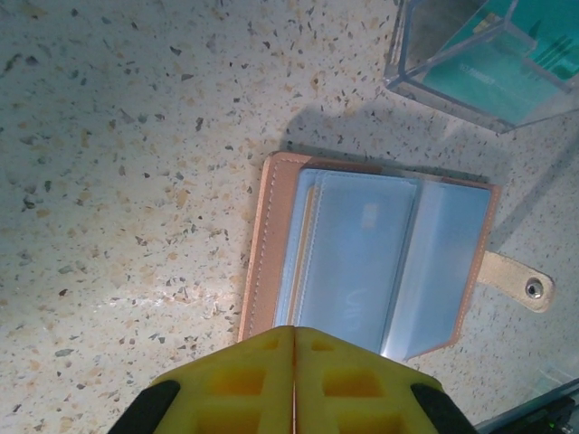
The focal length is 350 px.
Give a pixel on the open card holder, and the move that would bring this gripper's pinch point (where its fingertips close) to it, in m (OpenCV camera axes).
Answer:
[371, 262], offset (0.035, -0.014, 0.061)

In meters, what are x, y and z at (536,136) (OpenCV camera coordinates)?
(0.164, -0.053, 0.231)

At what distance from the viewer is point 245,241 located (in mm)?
133

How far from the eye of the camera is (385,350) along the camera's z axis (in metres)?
0.177

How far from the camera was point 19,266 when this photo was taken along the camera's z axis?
96 millimetres

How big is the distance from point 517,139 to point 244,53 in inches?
7.49

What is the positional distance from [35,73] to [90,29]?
1.8 cm

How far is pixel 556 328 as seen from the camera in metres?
0.347

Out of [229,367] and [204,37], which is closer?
[229,367]

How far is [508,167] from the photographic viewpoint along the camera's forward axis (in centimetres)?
22.2

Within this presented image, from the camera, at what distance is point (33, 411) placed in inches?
4.20

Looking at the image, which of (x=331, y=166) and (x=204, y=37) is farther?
(x=331, y=166)

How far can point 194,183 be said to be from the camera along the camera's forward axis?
0.116 meters

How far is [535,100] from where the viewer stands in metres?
0.170

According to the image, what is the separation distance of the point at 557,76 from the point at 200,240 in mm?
181

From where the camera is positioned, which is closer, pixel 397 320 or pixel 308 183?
pixel 308 183

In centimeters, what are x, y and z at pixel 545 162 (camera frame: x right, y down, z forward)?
(18.1, -3.8, 24.6)

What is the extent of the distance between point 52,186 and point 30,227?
0.041ft
